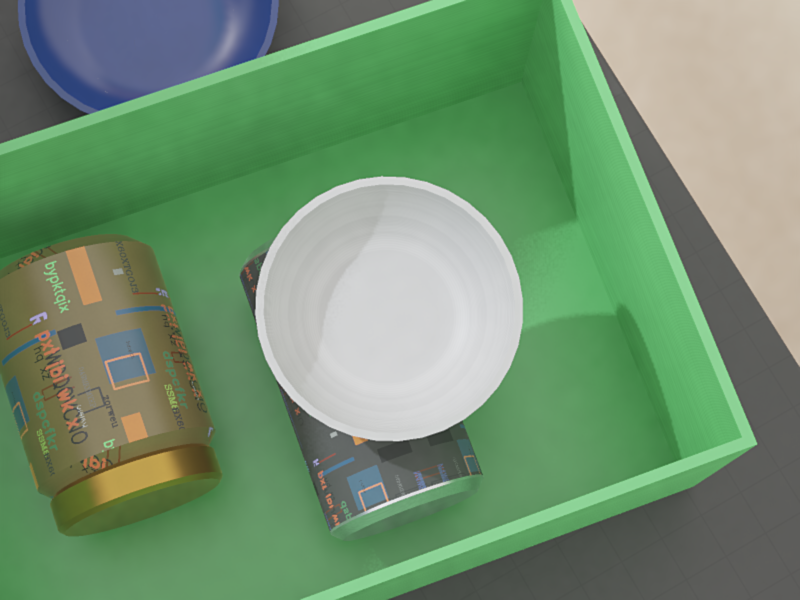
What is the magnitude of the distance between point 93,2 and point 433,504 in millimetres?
281

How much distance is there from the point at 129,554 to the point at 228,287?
0.401 ft

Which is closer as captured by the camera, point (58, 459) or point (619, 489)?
point (619, 489)

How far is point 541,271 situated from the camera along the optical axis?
2.431 feet

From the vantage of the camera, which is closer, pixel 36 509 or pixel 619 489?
pixel 619 489

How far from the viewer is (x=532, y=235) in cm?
74.5

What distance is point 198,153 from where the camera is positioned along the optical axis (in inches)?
27.56

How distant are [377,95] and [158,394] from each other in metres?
0.159

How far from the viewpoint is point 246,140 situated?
2.316 feet

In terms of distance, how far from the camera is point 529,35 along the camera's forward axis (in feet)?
2.320

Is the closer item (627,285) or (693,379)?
(693,379)

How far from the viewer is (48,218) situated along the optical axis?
710mm

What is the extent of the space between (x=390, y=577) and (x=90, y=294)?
16.8 cm

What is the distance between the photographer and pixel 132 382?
653mm

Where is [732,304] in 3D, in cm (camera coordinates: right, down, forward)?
(14.7, 0.2, 74.3)

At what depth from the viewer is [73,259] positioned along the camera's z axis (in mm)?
662

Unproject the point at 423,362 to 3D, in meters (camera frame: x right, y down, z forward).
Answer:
(0.009, 0.024, 0.659)
